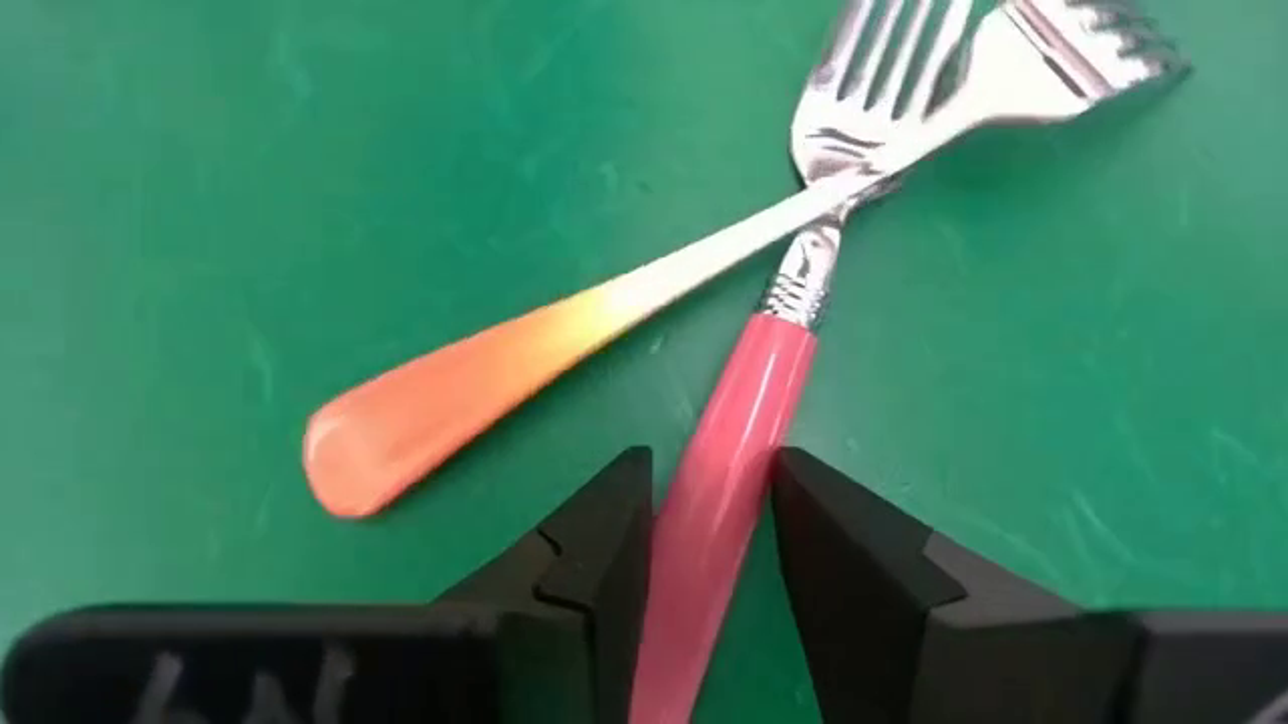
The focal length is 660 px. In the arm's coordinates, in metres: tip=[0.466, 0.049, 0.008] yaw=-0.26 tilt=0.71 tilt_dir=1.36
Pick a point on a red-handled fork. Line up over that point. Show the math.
Red-handled fork: at (735, 421)
Going straight down, the gripper lands at: (715, 476)
Offset right in the picture ≈ 0.004 m
Offset up in the picture ≈ 0.009 m
Picture right, in the arm's axes = (cos(yaw), sin(yaw)) = (cos(-0.26), sin(-0.26)) = (0.966, -0.257)
Picture up, in the arm's axes = (-sin(yaw), cos(yaw)) = (0.257, 0.966)
Move = offset right × picture right + offset up × picture up = 0.004 × (0.966, -0.257) + 0.009 × (0.257, 0.966) = (0.006, 0.008) m
New position = tip + move = (0.466, 0.049) + (0.006, 0.008) = (0.472, 0.057) m
Distance to move = √(0.006² + 0.008²) = 0.010 m
Lined up to begin with (within 0.02 m)? 0.010 < 0.02, so yes
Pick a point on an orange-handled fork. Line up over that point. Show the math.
Orange-handled fork: at (445, 393)
Going straight down, the gripper lands at: (715, 476)
Offset right in the picture ≈ -0.045 m
Offset up in the picture ≈ 0.014 m
Picture right, in the arm's axes = (cos(yaw), sin(yaw)) = (cos(-0.26), sin(-0.26)) = (0.966, -0.257)
Picture up, in the arm's axes = (-sin(yaw), cos(yaw)) = (0.257, 0.966)
Move = offset right × picture right + offset up × picture up = -0.045 × (0.966, -0.257) + 0.014 × (0.257, 0.966) = (-0.040, 0.025) m
New position = tip + move = (0.466, 0.049) + (-0.040, 0.025) = (0.426, 0.074) m
Distance to move = √((-0.040)² + 0.025²) = 0.047 m
Lined up to begin with (within 0.02 m)? 0.047 ≥ 0.02, so no
